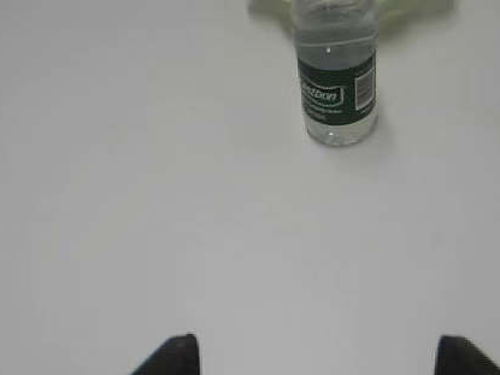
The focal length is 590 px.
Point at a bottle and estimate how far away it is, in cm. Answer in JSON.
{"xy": [334, 6], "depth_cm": 38.2}
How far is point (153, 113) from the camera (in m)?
0.508
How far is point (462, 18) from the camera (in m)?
0.554
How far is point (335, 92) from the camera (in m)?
0.421
